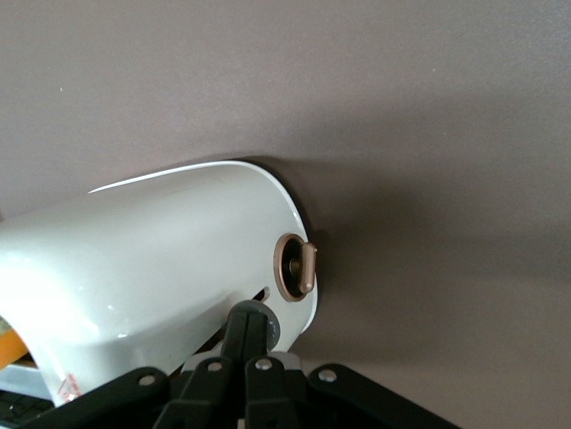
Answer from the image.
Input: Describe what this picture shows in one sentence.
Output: A glossy white object with a copper-coloured fitting on its rounded end sits against a plain grey-brown surface, with a black mechanical gripper in front of it.
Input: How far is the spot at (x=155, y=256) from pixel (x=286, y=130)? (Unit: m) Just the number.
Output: 0.128
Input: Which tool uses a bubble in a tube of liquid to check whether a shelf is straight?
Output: A spirit level
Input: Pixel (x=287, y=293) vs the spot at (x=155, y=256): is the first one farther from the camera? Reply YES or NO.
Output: YES
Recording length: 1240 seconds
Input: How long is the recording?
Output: The recording is 1240 seconds long.
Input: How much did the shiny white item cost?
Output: The photo can't tell me what it cost.
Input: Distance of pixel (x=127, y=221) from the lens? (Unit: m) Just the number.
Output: 0.165
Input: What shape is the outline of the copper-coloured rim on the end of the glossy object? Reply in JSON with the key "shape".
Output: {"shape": "round"}
